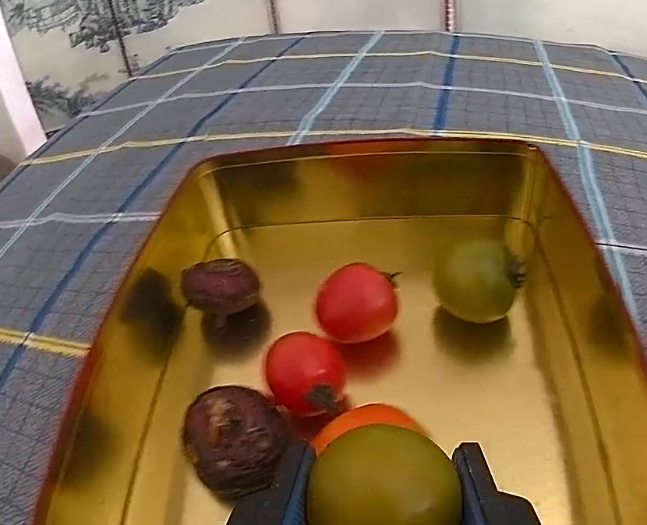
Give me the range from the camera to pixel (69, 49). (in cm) 127.5 centimetres
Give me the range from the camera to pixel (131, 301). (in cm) 17.4 centimetres
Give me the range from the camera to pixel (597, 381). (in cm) 14.7 centimetres
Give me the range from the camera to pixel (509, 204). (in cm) 23.3 centimetres
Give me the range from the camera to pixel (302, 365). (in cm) 15.8 centimetres
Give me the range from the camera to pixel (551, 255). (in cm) 19.6 centimetres
